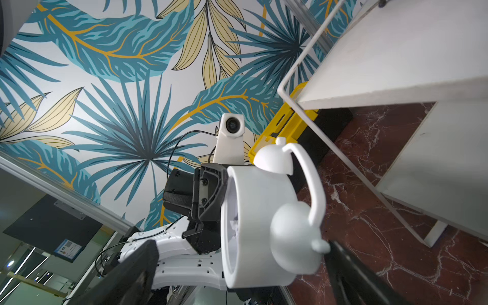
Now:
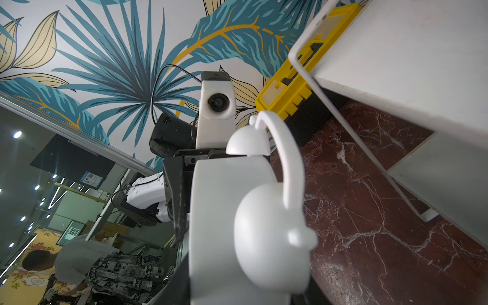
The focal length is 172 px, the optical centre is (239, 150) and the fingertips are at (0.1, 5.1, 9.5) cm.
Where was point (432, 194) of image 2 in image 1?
[426, 200]
